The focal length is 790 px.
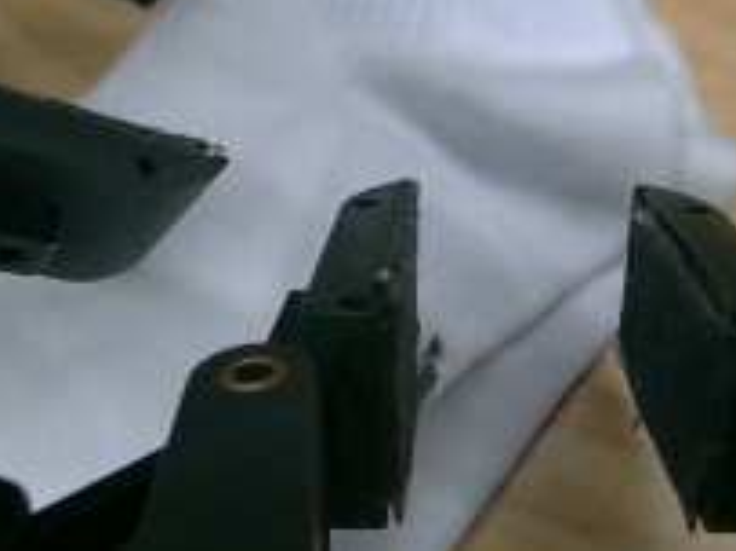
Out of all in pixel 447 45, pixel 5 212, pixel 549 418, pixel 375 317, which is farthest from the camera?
pixel 447 45

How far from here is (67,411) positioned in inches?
4.80

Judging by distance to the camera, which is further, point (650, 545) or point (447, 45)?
point (447, 45)

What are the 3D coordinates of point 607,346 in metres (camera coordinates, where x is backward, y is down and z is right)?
(-0.117, 0.011, 0.036)

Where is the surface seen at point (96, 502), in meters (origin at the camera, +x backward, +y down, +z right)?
(-0.067, 0.018, -0.021)

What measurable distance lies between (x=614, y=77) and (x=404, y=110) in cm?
3.6

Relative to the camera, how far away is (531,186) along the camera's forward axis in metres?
0.12

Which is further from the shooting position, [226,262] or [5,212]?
[226,262]

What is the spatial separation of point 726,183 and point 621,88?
0.03 meters

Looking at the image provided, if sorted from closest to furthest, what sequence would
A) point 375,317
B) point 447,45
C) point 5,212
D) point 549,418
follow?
1. point 375,317
2. point 5,212
3. point 549,418
4. point 447,45

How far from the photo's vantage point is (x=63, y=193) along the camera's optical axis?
94 mm

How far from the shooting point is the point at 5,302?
0.13m

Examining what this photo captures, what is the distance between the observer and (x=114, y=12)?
15.5cm

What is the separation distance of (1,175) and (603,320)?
0.08m

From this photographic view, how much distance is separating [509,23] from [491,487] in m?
0.08

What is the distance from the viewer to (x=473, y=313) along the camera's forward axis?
0.12 meters

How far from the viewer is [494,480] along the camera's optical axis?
11.1 cm

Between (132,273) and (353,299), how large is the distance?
0.217 ft

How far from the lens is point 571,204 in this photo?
12.4 cm

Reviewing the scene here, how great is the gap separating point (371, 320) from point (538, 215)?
6.3 cm

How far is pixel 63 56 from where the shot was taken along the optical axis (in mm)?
152

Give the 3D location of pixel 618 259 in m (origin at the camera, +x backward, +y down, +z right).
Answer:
(-0.121, -0.003, 0.040)

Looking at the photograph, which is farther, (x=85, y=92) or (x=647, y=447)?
(x=85, y=92)
